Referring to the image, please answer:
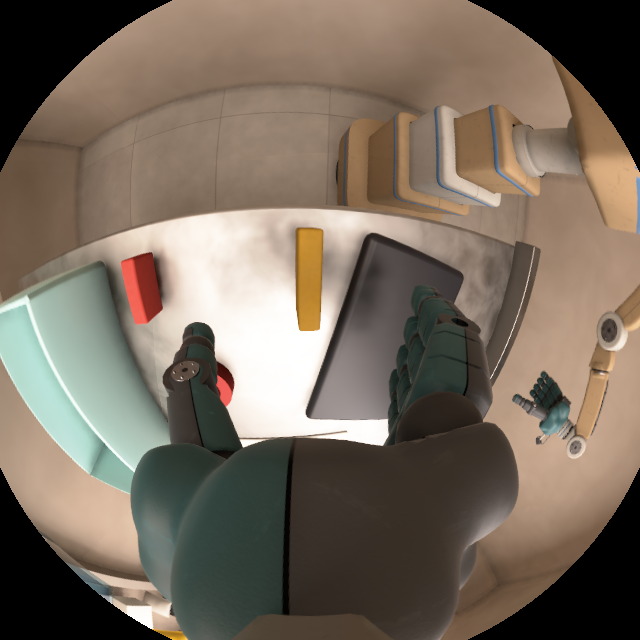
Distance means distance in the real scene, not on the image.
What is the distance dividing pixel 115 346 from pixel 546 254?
233.1 cm

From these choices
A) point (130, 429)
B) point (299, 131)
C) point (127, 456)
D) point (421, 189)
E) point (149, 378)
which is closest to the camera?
point (127, 456)

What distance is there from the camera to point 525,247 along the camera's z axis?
8.96 inches

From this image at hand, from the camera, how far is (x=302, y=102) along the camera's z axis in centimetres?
66.2

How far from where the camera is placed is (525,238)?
45.05 inches

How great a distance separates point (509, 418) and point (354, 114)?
2706 millimetres

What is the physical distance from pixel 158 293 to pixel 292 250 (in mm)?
162

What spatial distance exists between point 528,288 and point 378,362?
311mm

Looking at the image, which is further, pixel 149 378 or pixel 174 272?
pixel 149 378

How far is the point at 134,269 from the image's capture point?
5.68 inches

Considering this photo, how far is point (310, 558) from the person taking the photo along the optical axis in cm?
1.3

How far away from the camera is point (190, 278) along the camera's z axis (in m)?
0.21

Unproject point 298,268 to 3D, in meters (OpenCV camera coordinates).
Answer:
(-0.017, -0.041, 0.166)

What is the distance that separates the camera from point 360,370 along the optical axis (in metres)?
0.27

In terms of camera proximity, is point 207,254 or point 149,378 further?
point 149,378

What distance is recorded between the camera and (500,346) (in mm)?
305

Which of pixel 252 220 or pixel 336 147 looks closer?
pixel 252 220

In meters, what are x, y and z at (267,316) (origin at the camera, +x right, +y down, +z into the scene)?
(-0.061, -0.004, 0.242)

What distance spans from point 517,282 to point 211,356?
45.4 cm

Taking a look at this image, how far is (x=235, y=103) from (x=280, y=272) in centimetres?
117.0

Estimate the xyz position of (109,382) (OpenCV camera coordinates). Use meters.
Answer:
(-0.267, 0.079, 0.166)

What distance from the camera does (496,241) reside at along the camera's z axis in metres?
0.24

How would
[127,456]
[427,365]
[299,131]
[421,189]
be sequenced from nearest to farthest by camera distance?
[427,365] < [127,456] < [421,189] < [299,131]
